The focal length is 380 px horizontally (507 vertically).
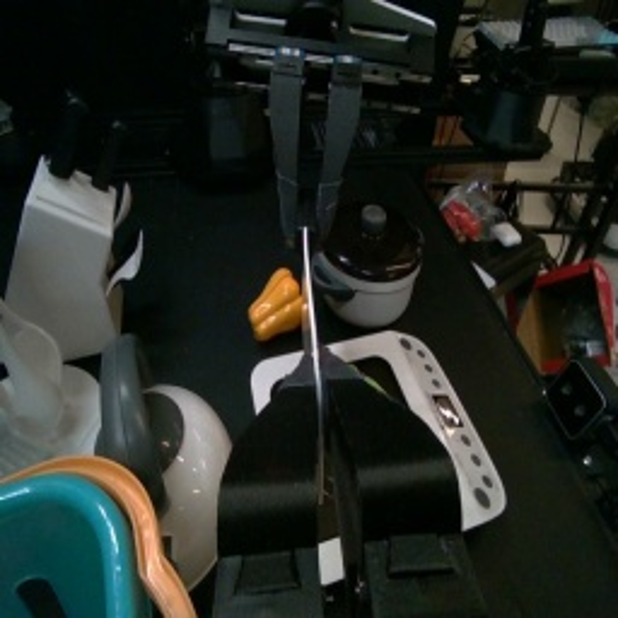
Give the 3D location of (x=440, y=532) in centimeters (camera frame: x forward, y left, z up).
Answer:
(7.2, -2.5, -3.2)

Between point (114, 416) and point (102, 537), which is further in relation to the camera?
point (114, 416)

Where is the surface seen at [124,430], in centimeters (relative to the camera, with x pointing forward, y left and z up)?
(21.9, 10.8, -5.2)

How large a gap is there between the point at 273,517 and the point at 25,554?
188 millimetres

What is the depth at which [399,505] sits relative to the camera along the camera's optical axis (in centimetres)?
7.3

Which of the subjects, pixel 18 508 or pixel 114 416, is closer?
pixel 18 508

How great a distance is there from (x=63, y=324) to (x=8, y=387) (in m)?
0.119

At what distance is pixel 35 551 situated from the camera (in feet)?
0.616

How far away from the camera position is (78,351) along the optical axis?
413mm

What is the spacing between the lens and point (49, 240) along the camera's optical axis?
0.362 metres

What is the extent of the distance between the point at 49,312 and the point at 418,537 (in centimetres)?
42.8

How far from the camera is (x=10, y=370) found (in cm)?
28.3

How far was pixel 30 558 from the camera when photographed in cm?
18.9

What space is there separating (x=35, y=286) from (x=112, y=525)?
288mm

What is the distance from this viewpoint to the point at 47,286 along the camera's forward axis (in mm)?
376

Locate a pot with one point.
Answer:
(375, 261)

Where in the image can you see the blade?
(305, 290)

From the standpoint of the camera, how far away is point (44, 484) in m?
0.176
